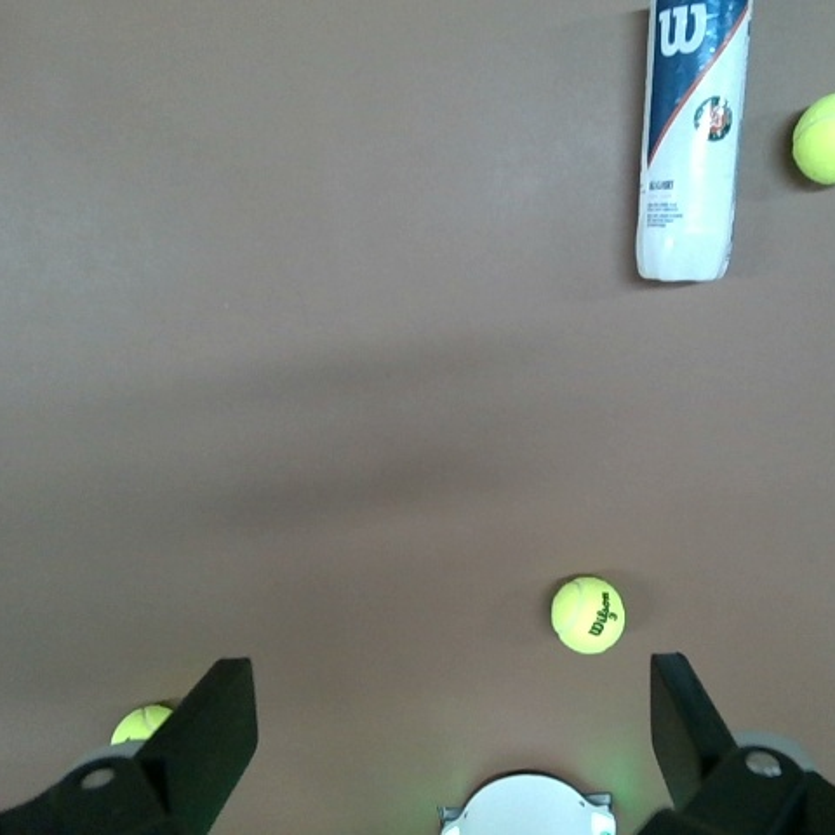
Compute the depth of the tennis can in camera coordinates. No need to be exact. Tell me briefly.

Roughly 0.49 m from the viewpoint.

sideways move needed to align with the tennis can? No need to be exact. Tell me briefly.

0.16 m right to line up with the tennis can.

